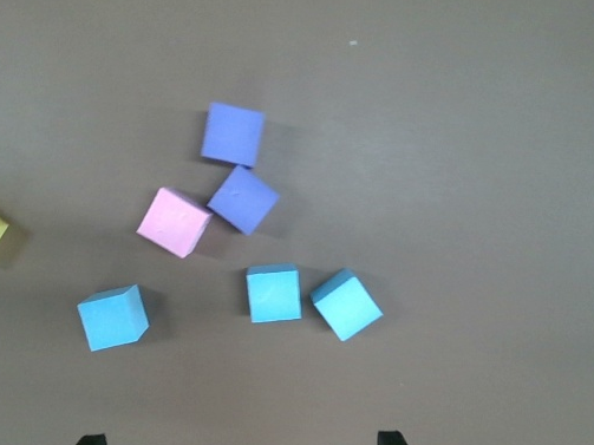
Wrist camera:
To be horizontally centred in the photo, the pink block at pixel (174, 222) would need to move right.
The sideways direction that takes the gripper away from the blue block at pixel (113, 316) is right.
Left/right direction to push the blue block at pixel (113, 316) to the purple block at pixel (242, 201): right.
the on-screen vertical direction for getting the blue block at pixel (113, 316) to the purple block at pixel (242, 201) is up
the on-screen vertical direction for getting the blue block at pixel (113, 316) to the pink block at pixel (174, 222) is up
